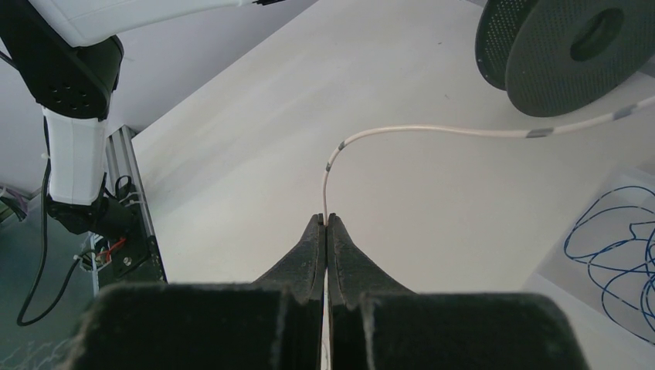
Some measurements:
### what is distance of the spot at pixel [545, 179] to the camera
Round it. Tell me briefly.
Somewhere near 40 centimetres.

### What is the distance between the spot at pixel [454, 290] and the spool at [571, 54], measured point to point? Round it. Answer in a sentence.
I'd say 29 centimetres.

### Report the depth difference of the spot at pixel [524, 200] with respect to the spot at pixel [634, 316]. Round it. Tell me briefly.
Roughly 9 centimetres farther from the camera.

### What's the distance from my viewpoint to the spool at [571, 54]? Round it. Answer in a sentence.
Its depth is about 37 centimetres.

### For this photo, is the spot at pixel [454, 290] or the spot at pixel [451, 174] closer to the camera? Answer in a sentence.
That's the spot at pixel [454, 290].

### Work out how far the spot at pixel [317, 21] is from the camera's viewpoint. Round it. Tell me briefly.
Roughly 73 centimetres.

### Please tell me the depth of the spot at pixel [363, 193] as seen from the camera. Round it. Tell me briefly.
Looks like 48 centimetres.

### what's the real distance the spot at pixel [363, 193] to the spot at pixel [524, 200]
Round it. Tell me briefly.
Roughly 20 centimetres.

